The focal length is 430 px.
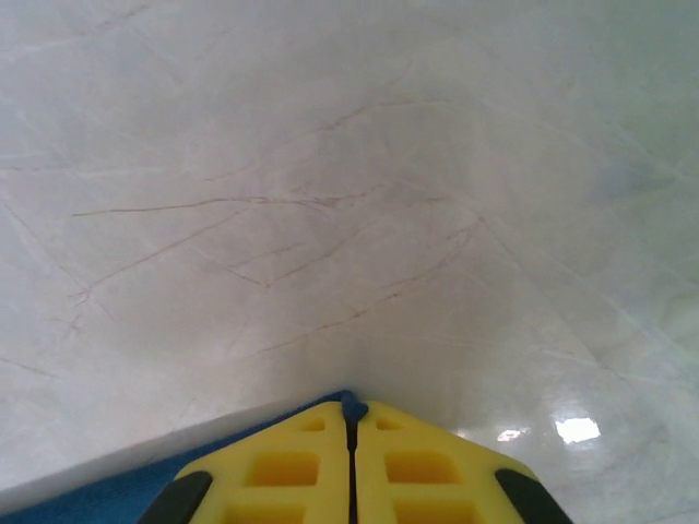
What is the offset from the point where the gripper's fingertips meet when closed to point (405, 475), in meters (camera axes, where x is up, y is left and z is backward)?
(0.000, -0.009, 0.021)

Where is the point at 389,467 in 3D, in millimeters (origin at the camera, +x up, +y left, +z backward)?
(-33, -7, -70)

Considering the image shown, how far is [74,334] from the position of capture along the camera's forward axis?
0.096 meters

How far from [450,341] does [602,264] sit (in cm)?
3.2

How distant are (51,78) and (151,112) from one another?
20mm

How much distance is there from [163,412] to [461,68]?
0.096 m

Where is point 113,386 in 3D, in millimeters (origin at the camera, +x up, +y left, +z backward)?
(-29, 53, -98)

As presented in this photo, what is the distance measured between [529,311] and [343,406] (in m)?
0.042

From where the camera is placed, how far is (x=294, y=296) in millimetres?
88

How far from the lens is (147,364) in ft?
0.314

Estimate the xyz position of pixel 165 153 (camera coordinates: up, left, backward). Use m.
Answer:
(0.021, 0.035, -0.083)

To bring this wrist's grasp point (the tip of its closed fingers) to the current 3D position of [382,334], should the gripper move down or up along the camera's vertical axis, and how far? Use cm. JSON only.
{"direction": "up", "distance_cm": 2.0}

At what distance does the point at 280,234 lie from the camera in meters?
0.085

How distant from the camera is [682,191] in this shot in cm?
7.6

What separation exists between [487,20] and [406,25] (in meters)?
0.014

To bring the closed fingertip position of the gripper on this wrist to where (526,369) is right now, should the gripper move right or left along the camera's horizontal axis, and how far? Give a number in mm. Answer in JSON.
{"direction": "right", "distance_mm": 36}

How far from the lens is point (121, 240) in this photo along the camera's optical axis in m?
0.088

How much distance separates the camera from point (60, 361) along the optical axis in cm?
9.8

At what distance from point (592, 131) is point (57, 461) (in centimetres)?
14.0

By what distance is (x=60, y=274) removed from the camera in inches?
3.61

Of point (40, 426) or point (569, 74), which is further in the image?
point (40, 426)

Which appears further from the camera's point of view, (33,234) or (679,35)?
(33,234)

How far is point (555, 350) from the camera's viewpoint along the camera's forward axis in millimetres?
86

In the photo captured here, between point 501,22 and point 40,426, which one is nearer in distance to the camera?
point 501,22

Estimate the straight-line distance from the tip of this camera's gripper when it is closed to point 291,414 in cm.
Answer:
1.4
